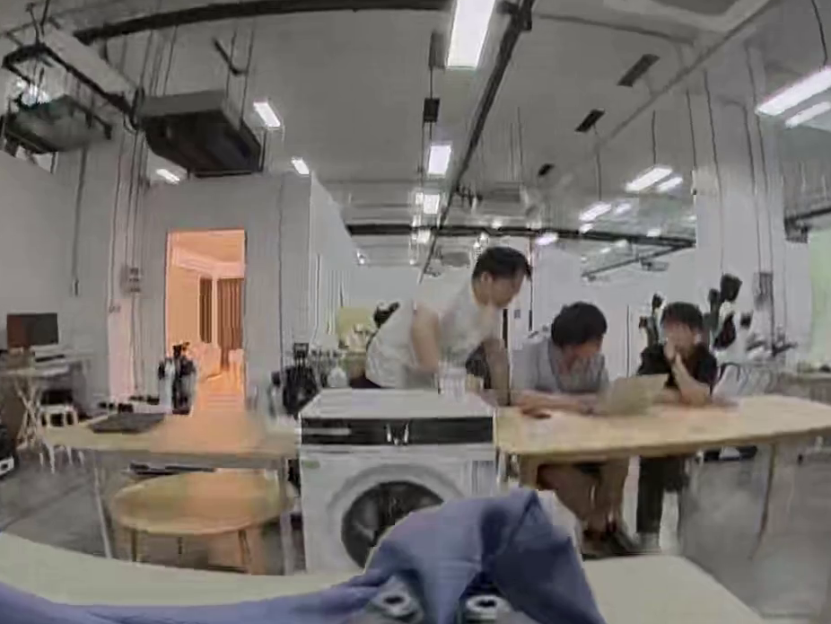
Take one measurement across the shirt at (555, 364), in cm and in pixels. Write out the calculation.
Physical span ≈ 45.5 cm
Opposite edges: (512, 361), (606, 369)
Span in pixels = √((606 - 512)² + (369 - 361)²) = 94 px
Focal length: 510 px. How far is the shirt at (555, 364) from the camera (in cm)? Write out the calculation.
Distance = focal length · physical span / span in pixels = 510 · 45.5 / 94 = 246.9 cm
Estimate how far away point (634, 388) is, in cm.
196.6
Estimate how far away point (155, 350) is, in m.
6.093
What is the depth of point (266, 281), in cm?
628.5
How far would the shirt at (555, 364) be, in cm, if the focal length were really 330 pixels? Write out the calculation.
Distance = focal length · physical span / span in pixels = 330 · 45.5 / 94 = 159.7 cm
